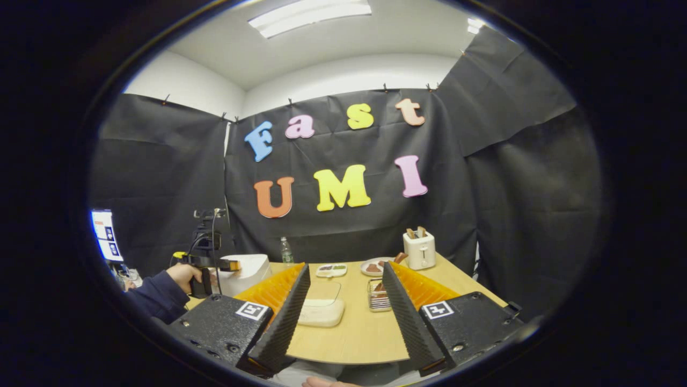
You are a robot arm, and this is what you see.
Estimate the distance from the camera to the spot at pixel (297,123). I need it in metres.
1.24
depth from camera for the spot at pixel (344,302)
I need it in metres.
0.50
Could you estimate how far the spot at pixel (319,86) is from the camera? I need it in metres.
1.41
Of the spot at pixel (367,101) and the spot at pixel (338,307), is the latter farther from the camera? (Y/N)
N.
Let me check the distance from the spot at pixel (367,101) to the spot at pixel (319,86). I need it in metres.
0.63
